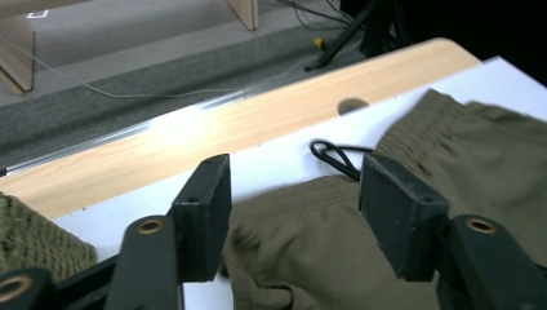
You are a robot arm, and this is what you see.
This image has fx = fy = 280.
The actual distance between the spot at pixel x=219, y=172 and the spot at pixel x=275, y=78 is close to 137.3 centimetres.
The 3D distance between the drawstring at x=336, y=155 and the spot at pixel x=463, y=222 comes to 26.2 centimetres.
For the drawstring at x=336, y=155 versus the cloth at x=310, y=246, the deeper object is the drawstring.
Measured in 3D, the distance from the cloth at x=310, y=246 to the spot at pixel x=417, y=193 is 18.5 centimetres.
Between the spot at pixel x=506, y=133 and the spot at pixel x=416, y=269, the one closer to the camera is the spot at pixel x=416, y=269.
